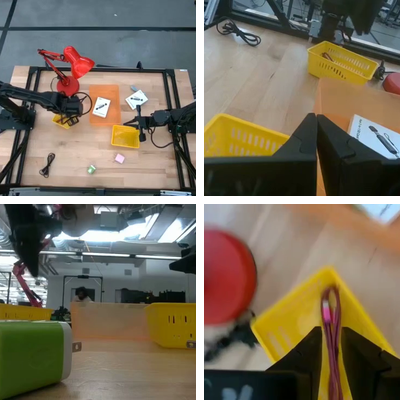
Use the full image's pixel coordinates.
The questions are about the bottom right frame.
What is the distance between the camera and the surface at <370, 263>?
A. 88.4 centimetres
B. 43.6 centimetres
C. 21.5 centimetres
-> C.
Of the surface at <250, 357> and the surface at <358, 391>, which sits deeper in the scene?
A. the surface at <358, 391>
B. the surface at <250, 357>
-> B.
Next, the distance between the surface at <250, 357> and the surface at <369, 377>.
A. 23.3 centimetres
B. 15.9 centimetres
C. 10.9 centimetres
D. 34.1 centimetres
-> A.
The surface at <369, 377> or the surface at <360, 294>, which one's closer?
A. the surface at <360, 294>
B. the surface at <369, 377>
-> B.
